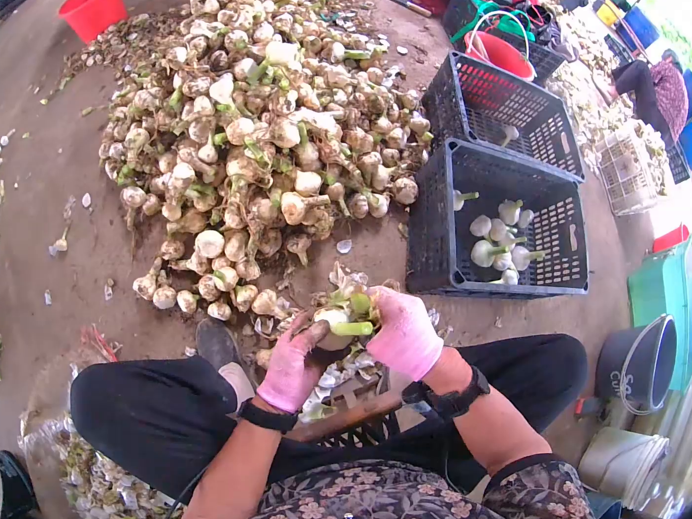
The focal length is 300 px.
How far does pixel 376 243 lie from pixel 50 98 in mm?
1379

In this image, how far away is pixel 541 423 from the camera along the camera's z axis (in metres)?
0.366

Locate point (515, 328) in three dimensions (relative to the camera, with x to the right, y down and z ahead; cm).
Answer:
(49.5, 20.2, 76.7)

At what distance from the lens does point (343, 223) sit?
0.712m

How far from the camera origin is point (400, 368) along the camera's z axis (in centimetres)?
32.1

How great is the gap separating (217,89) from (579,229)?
36.47 inches

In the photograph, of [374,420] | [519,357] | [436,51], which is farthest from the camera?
[436,51]

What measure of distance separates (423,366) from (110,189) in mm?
870

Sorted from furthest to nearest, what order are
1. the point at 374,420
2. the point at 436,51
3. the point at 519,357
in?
the point at 436,51 > the point at 374,420 > the point at 519,357

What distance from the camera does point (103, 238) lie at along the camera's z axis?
0.617 metres

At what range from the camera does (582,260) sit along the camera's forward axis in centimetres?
59.9

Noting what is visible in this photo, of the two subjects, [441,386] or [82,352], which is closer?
[441,386]

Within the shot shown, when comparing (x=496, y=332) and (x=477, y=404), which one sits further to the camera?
(x=496, y=332)

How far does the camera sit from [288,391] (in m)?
0.318

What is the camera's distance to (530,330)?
30.83 inches

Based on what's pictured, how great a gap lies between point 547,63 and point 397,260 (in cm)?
104.7

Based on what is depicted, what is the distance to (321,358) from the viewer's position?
37.0cm

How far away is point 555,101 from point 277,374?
3.462 ft

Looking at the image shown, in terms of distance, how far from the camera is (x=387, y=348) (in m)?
0.321

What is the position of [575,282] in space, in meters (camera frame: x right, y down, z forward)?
(0.588, 0.064, 0.602)

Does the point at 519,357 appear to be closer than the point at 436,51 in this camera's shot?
Yes

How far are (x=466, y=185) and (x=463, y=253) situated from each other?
17.4 cm

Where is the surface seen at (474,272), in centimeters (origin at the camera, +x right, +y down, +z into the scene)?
(33.9, 3.7, 74.5)
